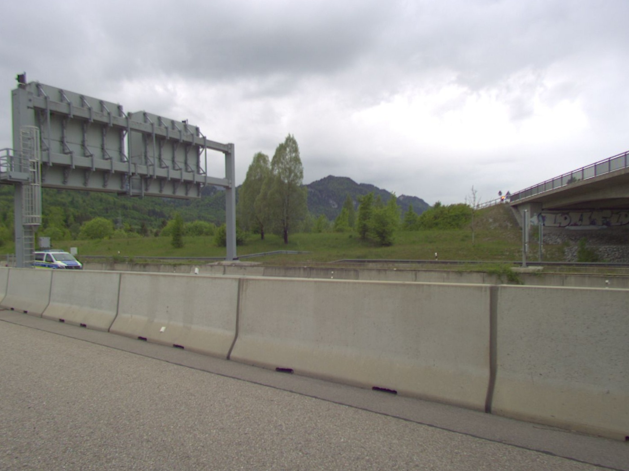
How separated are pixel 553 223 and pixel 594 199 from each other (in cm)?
1280

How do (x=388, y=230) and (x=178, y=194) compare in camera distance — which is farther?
(x=388, y=230)

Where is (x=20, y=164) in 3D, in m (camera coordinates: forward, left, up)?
(19.78, 13.45, 3.18)

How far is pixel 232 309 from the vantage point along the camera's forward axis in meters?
6.42

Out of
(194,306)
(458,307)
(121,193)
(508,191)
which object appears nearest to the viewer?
(458,307)

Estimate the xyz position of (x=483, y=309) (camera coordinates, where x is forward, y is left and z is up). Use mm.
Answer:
(4356, -1604, -686)

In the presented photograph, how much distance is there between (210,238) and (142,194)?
50.5m

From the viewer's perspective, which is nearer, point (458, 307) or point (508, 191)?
point (458, 307)

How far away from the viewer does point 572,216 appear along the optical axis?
191ft

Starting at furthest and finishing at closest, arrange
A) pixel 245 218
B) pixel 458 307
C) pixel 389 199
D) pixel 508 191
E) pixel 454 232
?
pixel 508 191
pixel 389 199
pixel 245 218
pixel 454 232
pixel 458 307

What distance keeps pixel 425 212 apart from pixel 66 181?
57.1m

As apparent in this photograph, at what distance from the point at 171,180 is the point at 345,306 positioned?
25381mm

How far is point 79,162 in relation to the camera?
2241 cm

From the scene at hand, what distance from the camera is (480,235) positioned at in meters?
59.7

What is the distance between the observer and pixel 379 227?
190 feet

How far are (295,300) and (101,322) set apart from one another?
501 cm

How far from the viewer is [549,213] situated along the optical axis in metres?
59.4

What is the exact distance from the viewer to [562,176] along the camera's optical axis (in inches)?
1882

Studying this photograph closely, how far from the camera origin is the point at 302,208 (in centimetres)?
5974

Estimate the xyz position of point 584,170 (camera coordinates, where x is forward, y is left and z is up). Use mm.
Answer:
(42918, -24822, 5762)

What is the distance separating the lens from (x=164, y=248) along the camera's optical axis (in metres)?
71.4

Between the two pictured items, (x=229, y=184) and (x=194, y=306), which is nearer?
(x=194, y=306)

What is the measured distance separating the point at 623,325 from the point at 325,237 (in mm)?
63070
